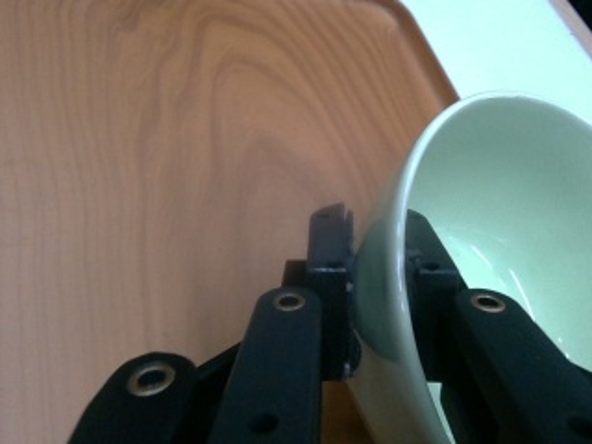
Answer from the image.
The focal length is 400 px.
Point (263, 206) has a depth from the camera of 186 millimeters.
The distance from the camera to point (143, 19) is 218 millimeters.
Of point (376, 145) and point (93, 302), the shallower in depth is point (93, 302).
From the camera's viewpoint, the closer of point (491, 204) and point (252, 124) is point (491, 204).
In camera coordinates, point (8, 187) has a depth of 157 millimeters.
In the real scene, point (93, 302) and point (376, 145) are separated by 159 millimeters, point to point.
